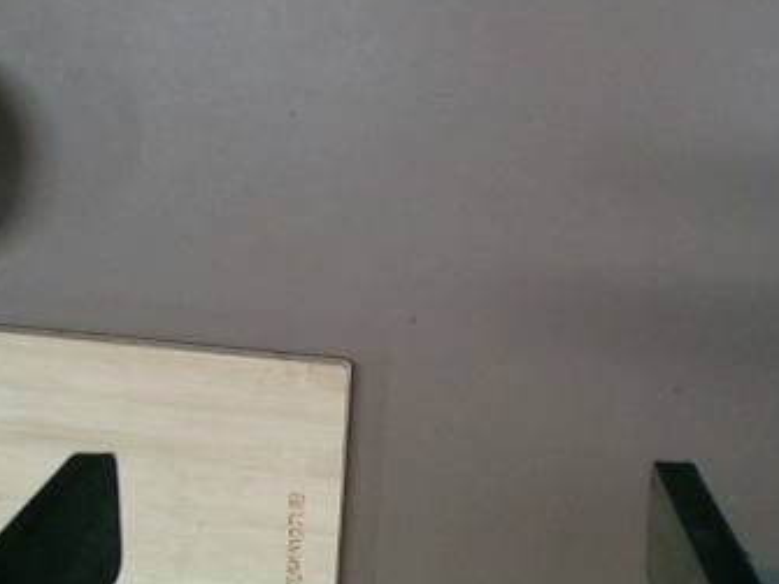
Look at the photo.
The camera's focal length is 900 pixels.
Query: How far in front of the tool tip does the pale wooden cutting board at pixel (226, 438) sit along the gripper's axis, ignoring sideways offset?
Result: Around 38.5 centimeters to go.
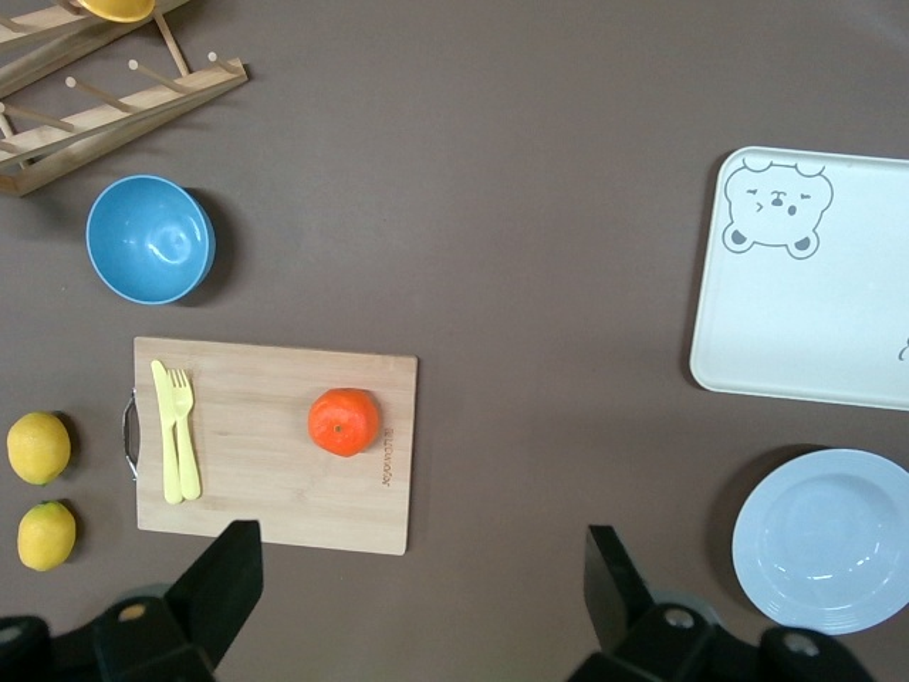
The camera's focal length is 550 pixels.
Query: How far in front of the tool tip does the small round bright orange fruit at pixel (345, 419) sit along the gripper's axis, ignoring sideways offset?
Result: Around 41.4 centimeters to go.
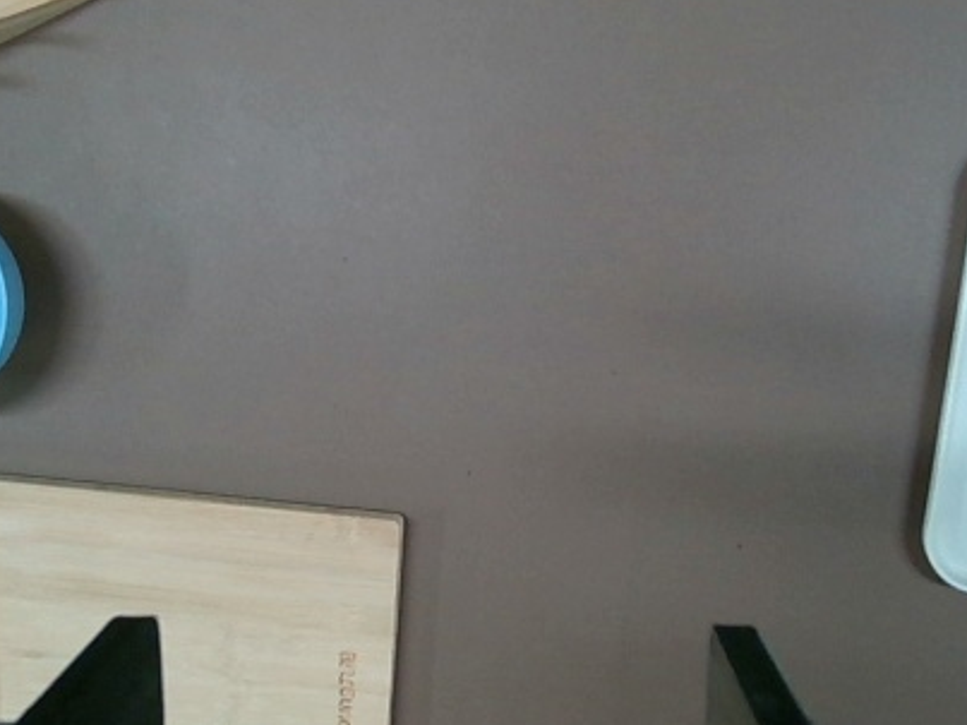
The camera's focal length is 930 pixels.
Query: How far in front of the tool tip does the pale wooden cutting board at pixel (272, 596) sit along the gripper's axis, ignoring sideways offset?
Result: Around 38.6 centimeters to go.
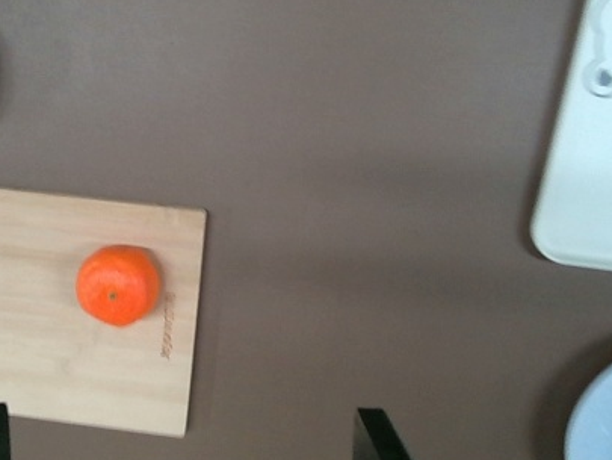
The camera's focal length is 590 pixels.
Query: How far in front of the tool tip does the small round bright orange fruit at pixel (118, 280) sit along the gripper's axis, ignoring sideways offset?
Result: Around 35.4 centimeters to go.
